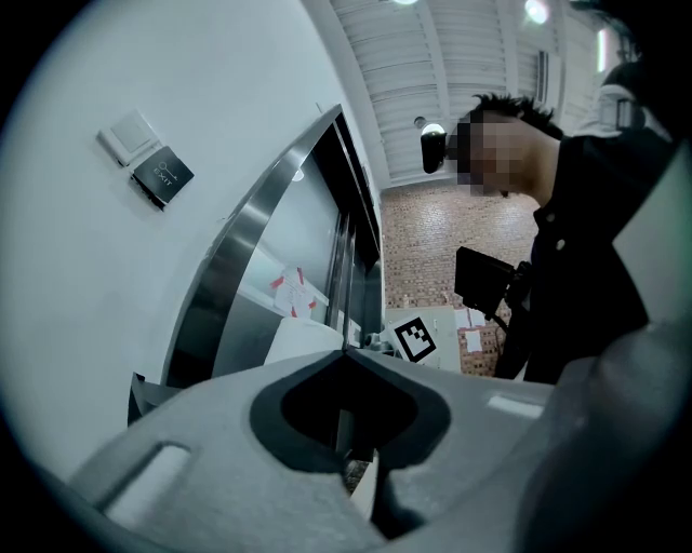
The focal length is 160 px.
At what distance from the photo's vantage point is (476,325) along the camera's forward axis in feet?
6.33

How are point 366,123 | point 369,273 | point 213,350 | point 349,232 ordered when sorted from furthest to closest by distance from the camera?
point 366,123 → point 369,273 → point 349,232 → point 213,350

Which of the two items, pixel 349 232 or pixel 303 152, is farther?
pixel 349 232

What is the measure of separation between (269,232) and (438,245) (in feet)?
10.09

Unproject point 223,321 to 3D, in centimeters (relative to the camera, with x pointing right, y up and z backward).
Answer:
(-22.4, -8.8, -24.6)

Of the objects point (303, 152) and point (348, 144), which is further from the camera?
point (348, 144)

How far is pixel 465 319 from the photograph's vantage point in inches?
80.33

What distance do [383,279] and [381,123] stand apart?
157.51 inches

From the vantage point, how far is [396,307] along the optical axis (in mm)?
2525

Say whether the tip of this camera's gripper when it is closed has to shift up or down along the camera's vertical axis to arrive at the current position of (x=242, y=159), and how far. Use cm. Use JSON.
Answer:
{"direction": "up", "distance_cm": 36.4}

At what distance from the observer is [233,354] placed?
0.44 meters

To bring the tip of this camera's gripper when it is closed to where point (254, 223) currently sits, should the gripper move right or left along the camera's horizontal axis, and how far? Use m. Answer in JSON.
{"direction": "left", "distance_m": 0.224}

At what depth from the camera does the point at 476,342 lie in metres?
1.81

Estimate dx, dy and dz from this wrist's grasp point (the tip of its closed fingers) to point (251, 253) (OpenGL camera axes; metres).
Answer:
(-0.220, 0.096, -0.217)

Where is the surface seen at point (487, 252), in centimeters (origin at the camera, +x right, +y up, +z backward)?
(256.8, 37.7, -246.4)

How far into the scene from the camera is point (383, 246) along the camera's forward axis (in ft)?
10.90

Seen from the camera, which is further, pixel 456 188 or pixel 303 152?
pixel 456 188

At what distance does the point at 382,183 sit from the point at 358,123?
181.3 cm

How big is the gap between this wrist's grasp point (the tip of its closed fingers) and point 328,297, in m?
1.08

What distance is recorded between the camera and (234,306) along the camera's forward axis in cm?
48.1

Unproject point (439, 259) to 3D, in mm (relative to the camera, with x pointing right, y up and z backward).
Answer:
(1663, 233, -2729)

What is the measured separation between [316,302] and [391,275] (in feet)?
6.97

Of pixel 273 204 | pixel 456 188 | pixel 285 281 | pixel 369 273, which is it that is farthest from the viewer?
pixel 456 188

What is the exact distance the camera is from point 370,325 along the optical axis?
197.6 cm

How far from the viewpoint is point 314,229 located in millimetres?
1087

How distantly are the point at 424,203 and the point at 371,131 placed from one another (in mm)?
2240

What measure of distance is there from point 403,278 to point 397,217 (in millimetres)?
1701
